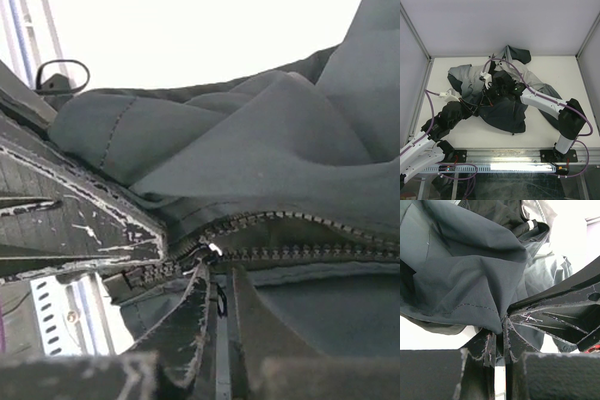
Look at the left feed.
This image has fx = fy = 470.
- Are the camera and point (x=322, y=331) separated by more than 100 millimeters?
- yep
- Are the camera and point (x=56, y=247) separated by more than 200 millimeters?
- nope
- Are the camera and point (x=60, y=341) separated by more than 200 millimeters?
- yep
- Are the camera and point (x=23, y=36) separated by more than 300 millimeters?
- yep
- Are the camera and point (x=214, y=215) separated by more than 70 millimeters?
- yep
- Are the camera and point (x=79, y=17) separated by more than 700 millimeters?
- nope
